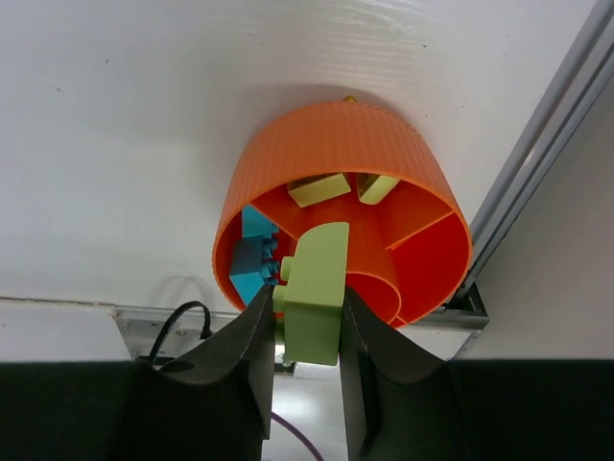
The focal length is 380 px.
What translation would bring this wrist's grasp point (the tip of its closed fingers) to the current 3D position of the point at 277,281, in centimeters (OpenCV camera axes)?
(-2.1, 0.9, 9.6)

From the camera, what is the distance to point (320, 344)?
12.9 centimetres

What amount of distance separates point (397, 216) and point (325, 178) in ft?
0.155

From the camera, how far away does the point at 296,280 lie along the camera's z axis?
132mm

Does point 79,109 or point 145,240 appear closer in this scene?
point 79,109

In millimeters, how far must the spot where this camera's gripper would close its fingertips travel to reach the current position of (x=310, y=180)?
75

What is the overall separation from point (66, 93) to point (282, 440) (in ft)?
2.122

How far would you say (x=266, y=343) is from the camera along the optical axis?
100 mm

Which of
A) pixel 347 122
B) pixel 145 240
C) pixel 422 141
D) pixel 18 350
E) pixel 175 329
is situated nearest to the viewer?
pixel 347 122

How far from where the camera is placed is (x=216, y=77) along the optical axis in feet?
0.766

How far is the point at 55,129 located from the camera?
25.5 centimetres

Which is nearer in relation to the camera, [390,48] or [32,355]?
[390,48]

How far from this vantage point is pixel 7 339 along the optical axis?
429mm

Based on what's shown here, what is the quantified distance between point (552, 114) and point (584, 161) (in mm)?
65

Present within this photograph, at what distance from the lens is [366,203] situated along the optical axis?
214 millimetres

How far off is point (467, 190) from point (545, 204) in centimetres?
10.4

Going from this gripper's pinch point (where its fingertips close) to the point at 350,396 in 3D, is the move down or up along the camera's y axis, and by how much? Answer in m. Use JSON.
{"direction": "down", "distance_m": 0.019}

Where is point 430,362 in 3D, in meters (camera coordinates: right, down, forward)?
(0.022, 0.024, 0.072)

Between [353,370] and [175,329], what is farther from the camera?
[175,329]

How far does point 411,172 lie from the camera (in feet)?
0.580

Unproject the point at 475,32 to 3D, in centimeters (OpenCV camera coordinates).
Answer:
(9.4, -11.8, 21.8)

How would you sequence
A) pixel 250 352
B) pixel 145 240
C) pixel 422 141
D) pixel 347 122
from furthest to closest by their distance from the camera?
pixel 145 240, pixel 422 141, pixel 347 122, pixel 250 352

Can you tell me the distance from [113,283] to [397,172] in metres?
0.320

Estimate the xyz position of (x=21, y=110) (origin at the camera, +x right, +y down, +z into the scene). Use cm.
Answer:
(-19.3, -8.2, 24.6)

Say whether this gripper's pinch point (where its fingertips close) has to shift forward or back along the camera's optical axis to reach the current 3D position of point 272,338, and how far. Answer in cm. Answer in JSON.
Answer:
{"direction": "back", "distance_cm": 3.2}

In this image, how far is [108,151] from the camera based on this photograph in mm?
268

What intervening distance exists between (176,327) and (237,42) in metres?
0.299
